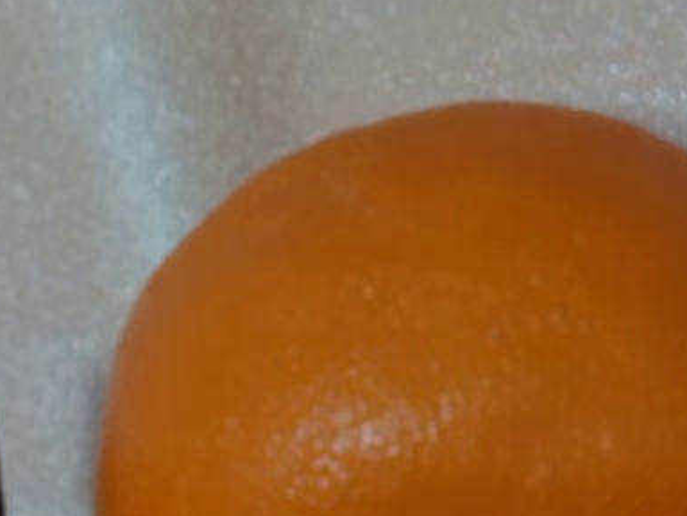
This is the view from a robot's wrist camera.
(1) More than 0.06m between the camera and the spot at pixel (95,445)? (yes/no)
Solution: yes
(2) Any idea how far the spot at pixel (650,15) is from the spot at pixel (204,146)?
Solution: ~0.057m
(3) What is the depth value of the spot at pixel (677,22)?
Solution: ~0.129m
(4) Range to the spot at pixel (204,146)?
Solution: ~0.137m
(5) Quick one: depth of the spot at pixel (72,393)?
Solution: ~0.149m
